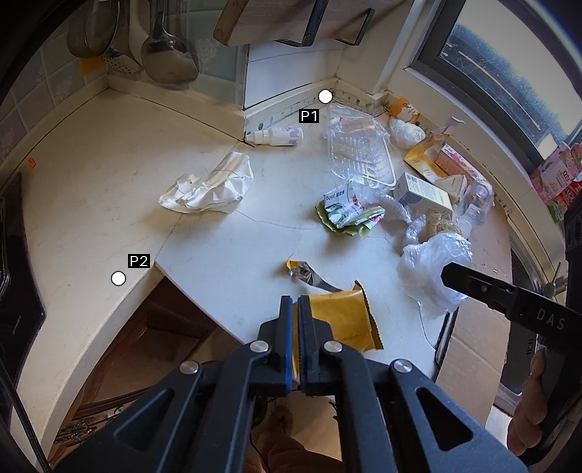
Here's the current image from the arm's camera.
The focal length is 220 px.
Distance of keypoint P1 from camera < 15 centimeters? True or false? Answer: False.
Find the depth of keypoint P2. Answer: Roughly 17.2 centimeters.
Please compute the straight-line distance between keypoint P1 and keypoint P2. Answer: Roughly 45.4 centimeters.
